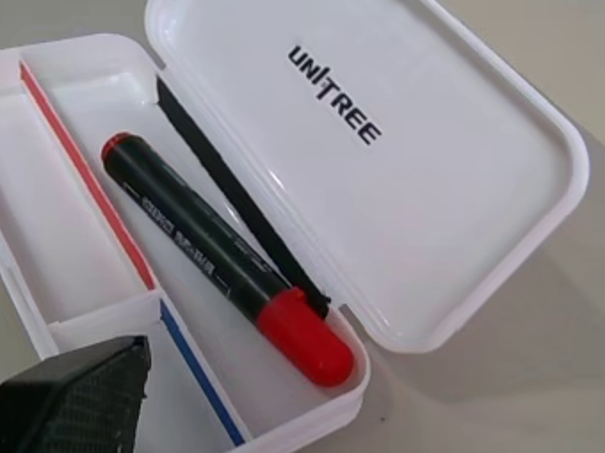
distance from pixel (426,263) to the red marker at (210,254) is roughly 2.7 inches
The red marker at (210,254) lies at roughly 9.0 inches from the camera.
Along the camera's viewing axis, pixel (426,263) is 8.1 inches out.
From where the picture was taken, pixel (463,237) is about 7.8 inches away.
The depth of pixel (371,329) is 8.4 inches.
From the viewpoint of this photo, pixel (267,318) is 8.5 inches away.
